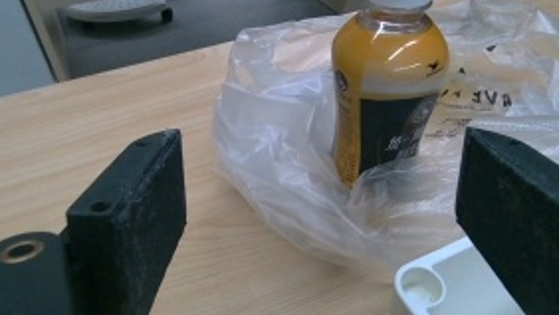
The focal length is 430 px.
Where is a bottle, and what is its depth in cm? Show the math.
Pixel: (389, 44)
Edges: (334, 70), (445, 67)
Size in pixels = √((445 − 334)² + (70 − 67)²) = 111 px
Real size ≈ 5.2 cm
Depth = focal length × real size ÷ size in pixels = 430 × 5.2 ÷ 111 = 20.1 cm
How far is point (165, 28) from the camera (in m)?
1.82
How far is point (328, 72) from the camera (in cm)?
32.8
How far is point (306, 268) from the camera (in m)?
0.26
